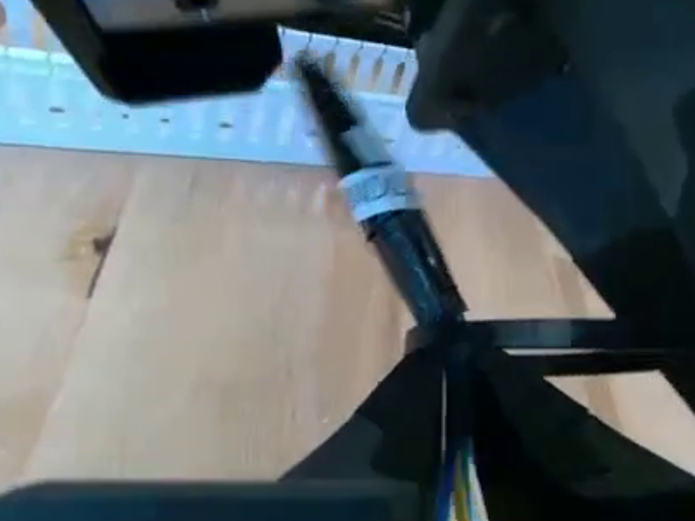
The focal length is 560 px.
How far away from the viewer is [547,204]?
9.9cm

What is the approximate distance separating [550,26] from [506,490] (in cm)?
6.5

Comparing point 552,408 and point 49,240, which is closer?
point 552,408

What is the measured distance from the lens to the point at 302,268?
254 mm

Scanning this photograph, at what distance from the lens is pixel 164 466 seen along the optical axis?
190mm

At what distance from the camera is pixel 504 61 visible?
82 mm

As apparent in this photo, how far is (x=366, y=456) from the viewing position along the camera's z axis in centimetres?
6.2

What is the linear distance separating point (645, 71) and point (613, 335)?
4.4cm

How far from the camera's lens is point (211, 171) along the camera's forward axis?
27.6cm

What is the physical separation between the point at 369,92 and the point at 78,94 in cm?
12.9

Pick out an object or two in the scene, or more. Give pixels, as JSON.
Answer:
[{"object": "cables", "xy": [380, 209]}]

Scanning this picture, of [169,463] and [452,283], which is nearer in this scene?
[452,283]

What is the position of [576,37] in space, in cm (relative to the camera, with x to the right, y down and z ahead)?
(2.9, -2.8, 6.8)

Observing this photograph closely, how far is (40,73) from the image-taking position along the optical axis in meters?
0.241

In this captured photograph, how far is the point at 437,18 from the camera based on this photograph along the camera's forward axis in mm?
88

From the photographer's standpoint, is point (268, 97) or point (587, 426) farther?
point (268, 97)

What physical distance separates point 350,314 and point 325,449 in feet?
0.591

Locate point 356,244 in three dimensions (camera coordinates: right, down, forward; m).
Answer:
(0.005, -0.008, 0.270)
